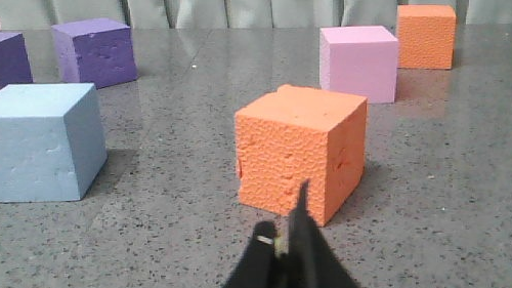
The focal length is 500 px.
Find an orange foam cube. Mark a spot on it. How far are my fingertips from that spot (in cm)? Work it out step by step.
Where the fingertips would meet: at (290, 257), depth ≈ 11.7 cm
Orange foam cube: at (299, 133), depth ≈ 27.4 cm
Forward = object depth − fingertip depth = 27.4 − 11.7 = 15.7 cm
Right of the fingertips ≈ 0.9 cm
Down from the fingertips ≈ -2.4 cm
Straight-line distance = √(forward² + right² + down²) = √(15.7² + 0.9² + (-2.4)²) = 15.9 cm
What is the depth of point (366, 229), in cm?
28.5
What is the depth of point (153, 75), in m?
0.559
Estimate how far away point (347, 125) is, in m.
0.289
